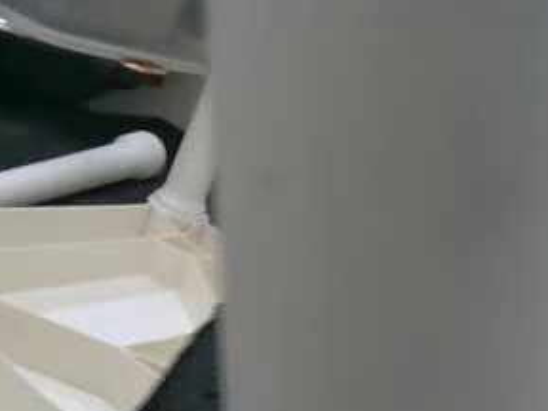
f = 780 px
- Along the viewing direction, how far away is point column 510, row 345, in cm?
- Looks like 6.1 cm.
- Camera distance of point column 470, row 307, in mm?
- The camera is 61 mm from point column 470, row 307.
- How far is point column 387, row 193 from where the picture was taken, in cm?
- I'd say 6.1 cm.
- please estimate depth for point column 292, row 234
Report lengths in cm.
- Roughly 6.6 cm.
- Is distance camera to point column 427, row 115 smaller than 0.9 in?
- no
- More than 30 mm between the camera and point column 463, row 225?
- yes
